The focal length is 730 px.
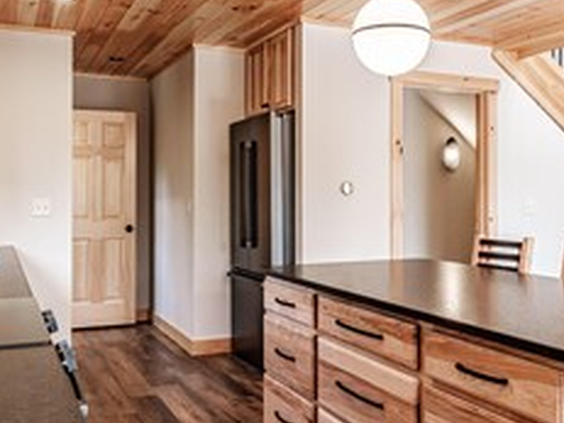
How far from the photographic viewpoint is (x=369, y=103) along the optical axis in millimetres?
5190

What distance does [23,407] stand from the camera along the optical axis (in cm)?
128

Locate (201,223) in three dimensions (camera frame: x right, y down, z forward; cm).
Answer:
(-62, 9, 587)

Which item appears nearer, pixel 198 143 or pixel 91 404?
pixel 91 404

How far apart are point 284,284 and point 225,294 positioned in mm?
2739

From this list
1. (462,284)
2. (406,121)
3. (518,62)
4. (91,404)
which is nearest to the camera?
(462,284)

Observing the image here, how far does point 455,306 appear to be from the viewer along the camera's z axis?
2.22 meters

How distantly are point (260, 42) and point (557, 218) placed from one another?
2771 mm

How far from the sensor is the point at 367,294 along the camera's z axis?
8.23 feet

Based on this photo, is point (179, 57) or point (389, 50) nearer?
point (389, 50)

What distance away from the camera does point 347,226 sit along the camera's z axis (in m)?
5.15

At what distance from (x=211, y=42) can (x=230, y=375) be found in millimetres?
2557

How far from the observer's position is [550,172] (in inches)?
225

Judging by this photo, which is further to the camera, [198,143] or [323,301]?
[198,143]

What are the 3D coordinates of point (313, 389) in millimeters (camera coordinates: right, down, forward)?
(138, 718, 2998)

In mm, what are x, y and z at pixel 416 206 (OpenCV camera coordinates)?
(1342, -56, 7121)

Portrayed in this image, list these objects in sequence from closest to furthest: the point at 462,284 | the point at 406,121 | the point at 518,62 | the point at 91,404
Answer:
the point at 462,284 → the point at 91,404 → the point at 518,62 → the point at 406,121

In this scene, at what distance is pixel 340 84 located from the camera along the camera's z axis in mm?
5101

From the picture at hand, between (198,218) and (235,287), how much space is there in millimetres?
615

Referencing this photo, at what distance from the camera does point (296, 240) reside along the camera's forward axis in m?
5.09

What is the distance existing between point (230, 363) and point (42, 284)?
1.45m

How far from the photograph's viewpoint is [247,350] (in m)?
5.45

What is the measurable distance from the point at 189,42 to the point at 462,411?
442 centimetres
